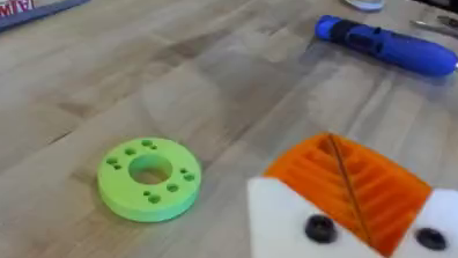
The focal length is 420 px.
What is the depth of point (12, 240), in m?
0.32
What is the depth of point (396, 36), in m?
0.61
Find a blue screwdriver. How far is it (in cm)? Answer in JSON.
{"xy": [422, 57], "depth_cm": 59.2}
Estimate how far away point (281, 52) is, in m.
0.61
